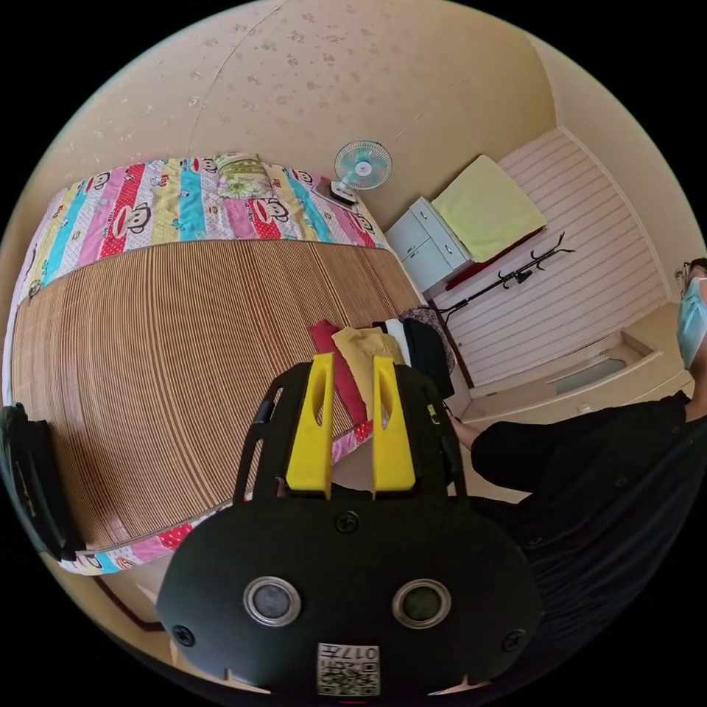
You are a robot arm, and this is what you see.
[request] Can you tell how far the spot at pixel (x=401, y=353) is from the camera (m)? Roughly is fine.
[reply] Looks like 0.8 metres.
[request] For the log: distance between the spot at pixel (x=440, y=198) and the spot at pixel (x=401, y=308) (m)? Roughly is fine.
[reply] Roughly 2.2 metres.
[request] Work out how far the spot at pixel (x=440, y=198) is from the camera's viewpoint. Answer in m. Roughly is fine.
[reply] Estimated at 2.1 metres.
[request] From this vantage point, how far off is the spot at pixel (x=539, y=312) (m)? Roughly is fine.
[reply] The spot at pixel (x=539, y=312) sits about 1.9 metres away.
